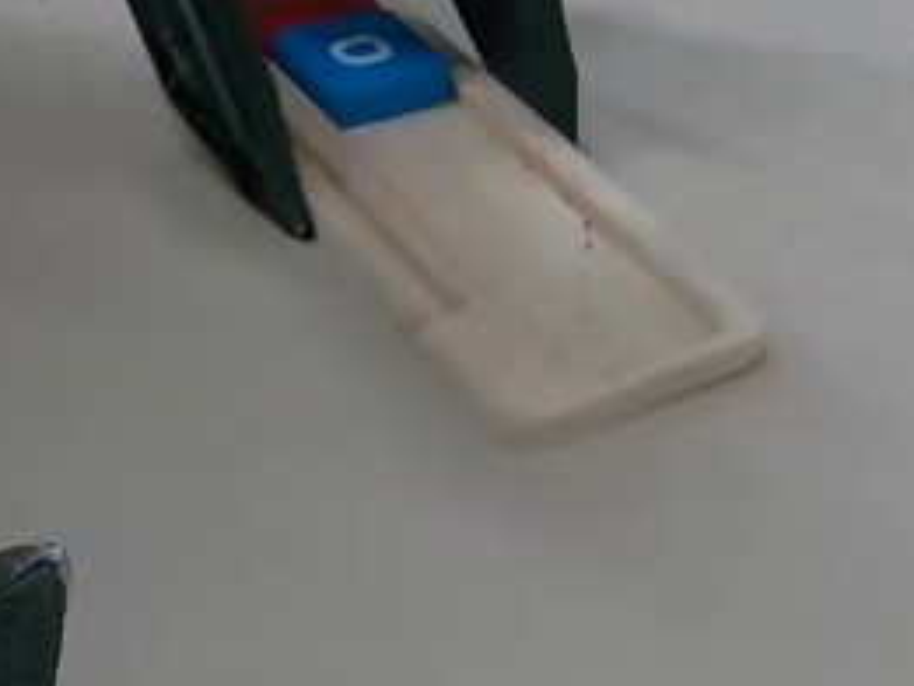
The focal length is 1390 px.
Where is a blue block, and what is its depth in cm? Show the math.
Pixel: (365, 68)
Opposite edges: (298, 82), (435, 52)
Span in the image = sqrt((435 - 298)^2 + (82 - 52)^2) = 140 px
Real span ≈ 3.3 cm
Distance = focal length * real span / span in the image = 1390 * 3.3 / 140 = 32.8 cm
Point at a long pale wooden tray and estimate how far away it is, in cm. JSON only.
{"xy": [520, 267], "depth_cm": 26.8}
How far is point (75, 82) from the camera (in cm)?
30.4
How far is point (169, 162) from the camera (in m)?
0.283
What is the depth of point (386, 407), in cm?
23.7
